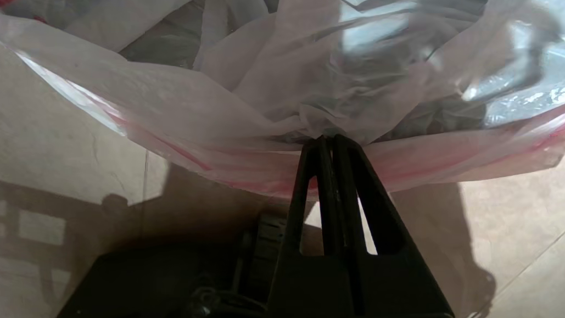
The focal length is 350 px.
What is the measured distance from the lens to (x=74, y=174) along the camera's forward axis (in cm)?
50.7

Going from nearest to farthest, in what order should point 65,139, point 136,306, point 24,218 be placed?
point 136,306
point 65,139
point 24,218

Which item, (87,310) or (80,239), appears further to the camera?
(80,239)

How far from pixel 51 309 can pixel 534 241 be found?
88.5 centimetres

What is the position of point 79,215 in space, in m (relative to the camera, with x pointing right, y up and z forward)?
(-0.310, -0.086, 0.556)

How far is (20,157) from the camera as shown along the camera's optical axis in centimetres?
49.8

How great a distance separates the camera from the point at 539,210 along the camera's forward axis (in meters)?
0.469

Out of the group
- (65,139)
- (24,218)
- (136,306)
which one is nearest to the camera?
(136,306)

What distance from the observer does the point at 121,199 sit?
1.734 feet

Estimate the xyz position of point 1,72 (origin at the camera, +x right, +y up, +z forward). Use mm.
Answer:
(-322, 100, 423)

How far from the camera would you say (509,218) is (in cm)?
48.2

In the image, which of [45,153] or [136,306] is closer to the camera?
[136,306]

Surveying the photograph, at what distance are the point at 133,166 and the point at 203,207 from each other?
11.0cm

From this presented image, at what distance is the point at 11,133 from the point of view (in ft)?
1.554

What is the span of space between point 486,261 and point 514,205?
0.121 metres

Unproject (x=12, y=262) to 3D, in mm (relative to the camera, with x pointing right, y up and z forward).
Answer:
(-475, -182, 646)

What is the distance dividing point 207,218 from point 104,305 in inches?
6.86

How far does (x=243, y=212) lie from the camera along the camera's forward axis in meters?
0.521

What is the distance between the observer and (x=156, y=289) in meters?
0.432

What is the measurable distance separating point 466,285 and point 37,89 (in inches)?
26.98

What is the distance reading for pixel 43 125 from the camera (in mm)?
462

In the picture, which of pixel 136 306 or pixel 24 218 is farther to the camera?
pixel 24 218
